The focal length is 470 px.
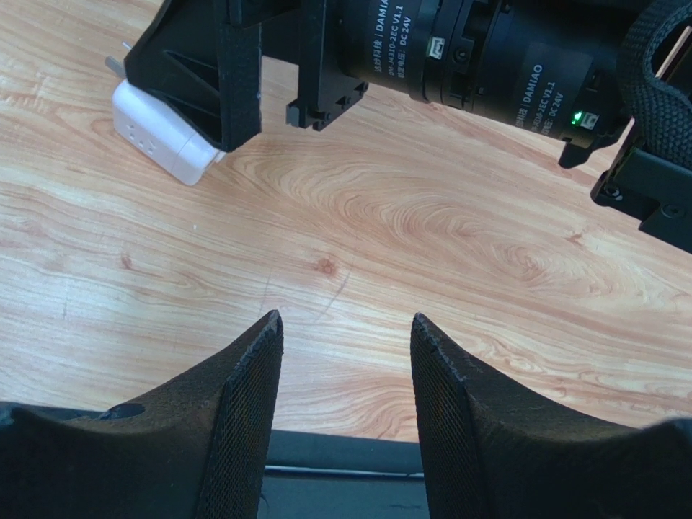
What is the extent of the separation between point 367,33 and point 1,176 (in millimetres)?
222

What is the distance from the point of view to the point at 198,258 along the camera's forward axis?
0.991 ft

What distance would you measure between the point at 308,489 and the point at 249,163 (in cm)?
22.8

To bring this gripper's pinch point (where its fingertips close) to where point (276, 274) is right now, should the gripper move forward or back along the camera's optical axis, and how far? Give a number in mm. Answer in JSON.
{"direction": "forward", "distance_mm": 174}

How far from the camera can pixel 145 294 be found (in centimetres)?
28.7

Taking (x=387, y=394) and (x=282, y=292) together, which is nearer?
(x=282, y=292)

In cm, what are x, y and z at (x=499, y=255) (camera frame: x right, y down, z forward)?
(13.4, -0.3, 40.9)

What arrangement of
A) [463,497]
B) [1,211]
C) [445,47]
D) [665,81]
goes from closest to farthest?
[463,497] < [665,81] < [445,47] < [1,211]

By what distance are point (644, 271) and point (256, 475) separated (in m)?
0.52

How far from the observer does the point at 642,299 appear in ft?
1.61

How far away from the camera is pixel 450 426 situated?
0.09 m

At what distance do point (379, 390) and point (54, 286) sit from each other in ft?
0.74

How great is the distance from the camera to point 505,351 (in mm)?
404

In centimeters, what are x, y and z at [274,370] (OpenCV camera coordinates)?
(-2.0, 3.1, 13.1)

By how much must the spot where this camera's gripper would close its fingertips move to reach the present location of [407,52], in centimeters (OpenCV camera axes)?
(2.2, -9.6, 2.1)

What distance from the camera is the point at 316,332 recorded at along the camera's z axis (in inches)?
13.06

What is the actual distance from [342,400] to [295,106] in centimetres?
21.8

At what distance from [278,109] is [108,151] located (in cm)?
11.5

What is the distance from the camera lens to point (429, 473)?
0.371 ft

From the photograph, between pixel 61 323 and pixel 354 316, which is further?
pixel 354 316

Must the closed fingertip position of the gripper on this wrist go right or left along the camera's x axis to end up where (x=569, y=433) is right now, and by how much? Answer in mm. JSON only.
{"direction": "right", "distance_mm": 30}

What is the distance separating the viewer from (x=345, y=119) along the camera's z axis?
355 mm

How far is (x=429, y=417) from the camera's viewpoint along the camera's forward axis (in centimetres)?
11.3

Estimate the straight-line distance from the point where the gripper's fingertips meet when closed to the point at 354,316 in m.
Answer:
0.20

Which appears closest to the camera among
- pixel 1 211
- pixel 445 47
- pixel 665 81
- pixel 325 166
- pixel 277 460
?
pixel 665 81

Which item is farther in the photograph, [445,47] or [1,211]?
[1,211]

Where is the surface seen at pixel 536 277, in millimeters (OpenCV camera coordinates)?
(174, 16, 427)
